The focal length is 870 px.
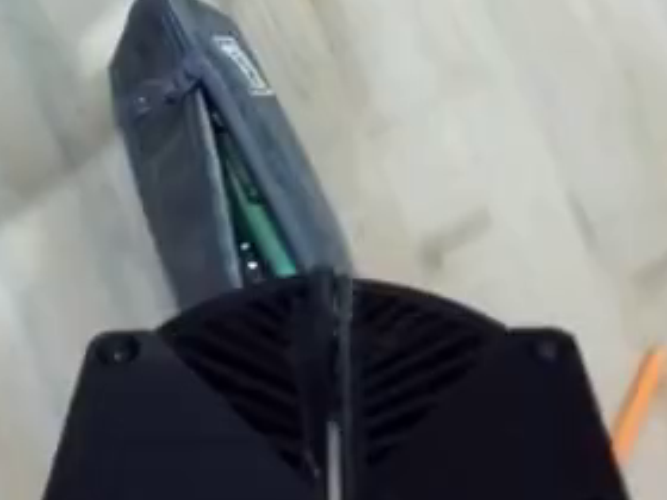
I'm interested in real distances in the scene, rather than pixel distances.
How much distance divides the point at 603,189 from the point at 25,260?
31.5cm

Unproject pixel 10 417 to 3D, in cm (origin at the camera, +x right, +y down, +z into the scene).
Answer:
(-16.6, 8.6, 45.0)

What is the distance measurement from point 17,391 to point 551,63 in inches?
13.31

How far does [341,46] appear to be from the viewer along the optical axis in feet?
1.58

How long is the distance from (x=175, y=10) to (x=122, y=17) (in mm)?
99

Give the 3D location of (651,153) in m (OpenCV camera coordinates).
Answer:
(0.177, -0.054, 0.485)

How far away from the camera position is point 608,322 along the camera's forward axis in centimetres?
47.4

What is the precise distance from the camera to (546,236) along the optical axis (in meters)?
0.48

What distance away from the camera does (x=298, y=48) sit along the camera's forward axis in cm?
47.9

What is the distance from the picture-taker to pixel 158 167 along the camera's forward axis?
41.0cm

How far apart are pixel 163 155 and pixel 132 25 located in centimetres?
7.1

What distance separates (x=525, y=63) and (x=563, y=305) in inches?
5.38

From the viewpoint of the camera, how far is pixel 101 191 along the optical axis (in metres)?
0.47

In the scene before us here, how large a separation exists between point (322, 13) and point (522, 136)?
0.13 m

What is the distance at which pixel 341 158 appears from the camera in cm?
47.4

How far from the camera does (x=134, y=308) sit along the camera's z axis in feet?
1.51

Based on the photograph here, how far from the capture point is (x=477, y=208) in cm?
47.6

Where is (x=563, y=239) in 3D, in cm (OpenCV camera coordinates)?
(12.5, -0.6, 47.7)
